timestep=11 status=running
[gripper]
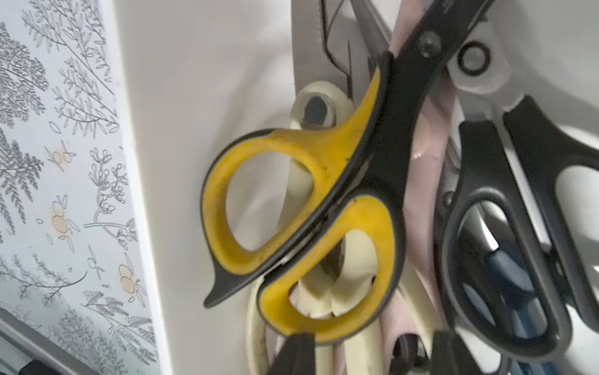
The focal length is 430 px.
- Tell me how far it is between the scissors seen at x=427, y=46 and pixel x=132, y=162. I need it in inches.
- 3.6 inches
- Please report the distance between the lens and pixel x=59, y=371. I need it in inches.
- 14.1 inches
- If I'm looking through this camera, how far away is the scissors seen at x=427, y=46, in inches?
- 4.5 inches
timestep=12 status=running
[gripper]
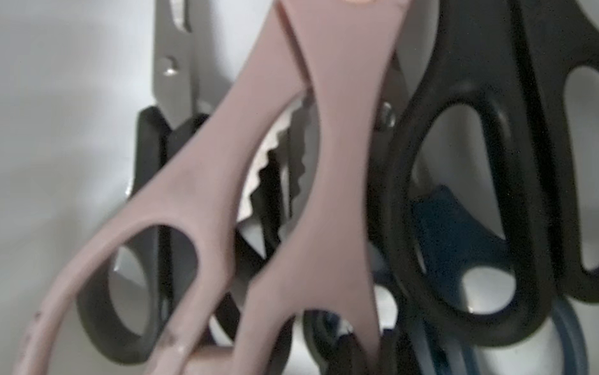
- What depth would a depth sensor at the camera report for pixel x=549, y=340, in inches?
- 4.6 inches
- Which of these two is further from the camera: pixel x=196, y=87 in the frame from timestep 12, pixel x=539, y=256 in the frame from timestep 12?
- pixel x=196, y=87 in the frame from timestep 12
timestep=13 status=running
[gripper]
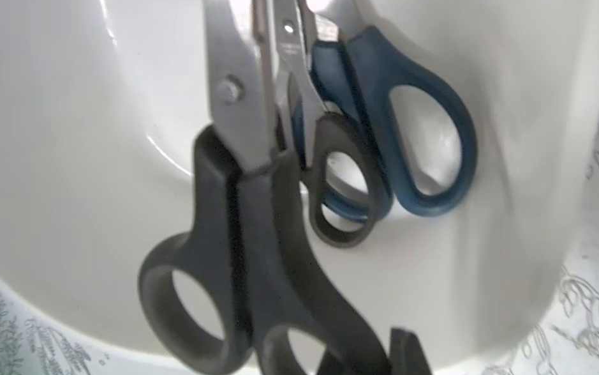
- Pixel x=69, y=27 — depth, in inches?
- 6.0 inches
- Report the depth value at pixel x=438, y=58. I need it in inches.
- 5.2 inches
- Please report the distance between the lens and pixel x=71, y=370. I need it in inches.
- 10.7 inches
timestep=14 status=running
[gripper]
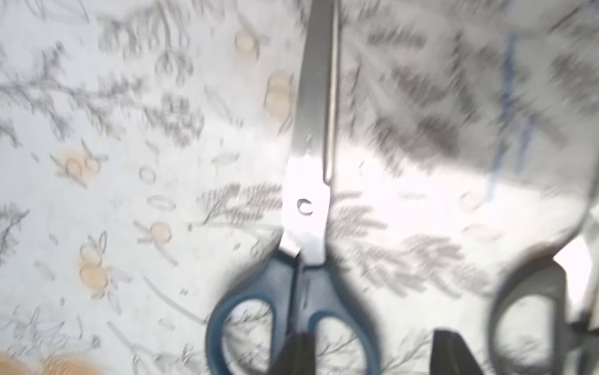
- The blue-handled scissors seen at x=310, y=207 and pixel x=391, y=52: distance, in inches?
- 2.3 inches
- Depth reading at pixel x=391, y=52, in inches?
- 4.9 inches
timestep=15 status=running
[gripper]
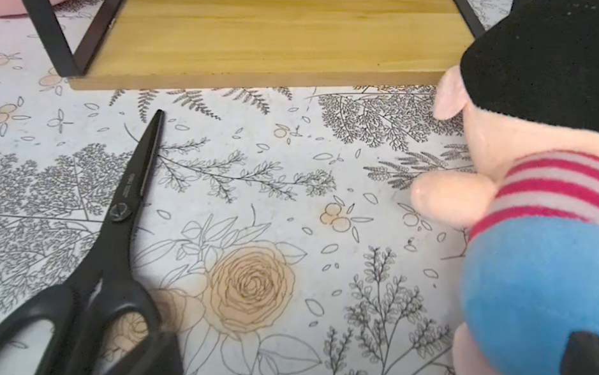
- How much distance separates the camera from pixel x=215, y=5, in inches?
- 13.4 inches
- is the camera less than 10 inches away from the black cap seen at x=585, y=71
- yes
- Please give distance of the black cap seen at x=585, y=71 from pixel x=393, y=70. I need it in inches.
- 5.7 inches
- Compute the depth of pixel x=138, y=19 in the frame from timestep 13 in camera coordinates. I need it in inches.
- 6.1 inches
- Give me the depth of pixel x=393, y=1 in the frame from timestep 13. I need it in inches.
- 4.9 inches
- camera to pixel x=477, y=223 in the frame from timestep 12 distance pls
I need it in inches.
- 3.8 inches
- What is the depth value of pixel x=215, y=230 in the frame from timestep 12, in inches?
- 3.6 inches
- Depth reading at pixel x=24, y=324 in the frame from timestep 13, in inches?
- 11.4 inches
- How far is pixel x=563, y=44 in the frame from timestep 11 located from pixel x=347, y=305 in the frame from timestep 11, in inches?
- 4.1 inches
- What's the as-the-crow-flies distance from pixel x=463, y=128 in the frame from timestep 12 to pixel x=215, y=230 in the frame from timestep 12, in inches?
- 2.4 inches
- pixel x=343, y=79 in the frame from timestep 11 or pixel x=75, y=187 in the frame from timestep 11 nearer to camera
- pixel x=343, y=79 in the frame from timestep 11
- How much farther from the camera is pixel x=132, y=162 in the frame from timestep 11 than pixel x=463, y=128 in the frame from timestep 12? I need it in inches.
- 1.3 inches
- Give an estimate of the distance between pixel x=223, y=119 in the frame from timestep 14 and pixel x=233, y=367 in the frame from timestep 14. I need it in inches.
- 4.1 inches
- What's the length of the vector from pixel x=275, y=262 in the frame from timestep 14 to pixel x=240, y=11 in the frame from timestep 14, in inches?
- 3.3 inches
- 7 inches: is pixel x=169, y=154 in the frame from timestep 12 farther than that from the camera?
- no
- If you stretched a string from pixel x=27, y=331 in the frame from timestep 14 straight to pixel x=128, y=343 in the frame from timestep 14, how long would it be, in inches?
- 2.1 inches
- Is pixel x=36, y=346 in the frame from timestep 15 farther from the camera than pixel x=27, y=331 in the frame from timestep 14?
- no
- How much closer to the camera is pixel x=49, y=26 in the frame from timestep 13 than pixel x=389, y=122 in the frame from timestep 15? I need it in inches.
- 4.8 inches
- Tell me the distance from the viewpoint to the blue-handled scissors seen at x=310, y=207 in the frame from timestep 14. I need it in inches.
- 6.2 inches
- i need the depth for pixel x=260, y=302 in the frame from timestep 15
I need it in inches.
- 8.0 inches
